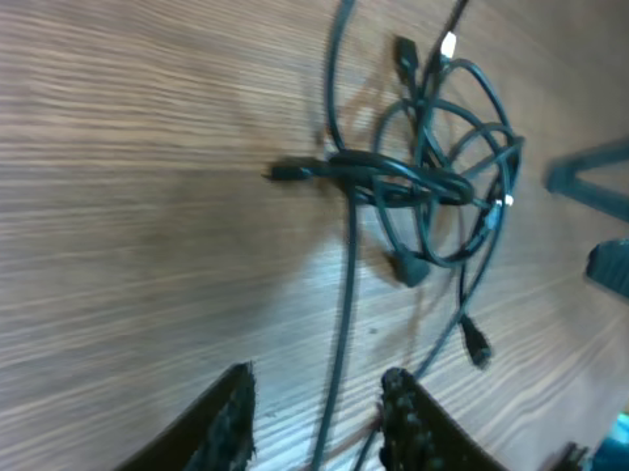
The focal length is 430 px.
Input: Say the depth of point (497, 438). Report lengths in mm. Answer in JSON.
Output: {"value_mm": 387}
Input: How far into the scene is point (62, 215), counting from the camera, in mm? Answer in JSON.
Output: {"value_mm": 153}
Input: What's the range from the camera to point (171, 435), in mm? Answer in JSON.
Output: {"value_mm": 63}
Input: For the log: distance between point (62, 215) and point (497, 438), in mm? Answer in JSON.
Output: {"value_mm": 401}
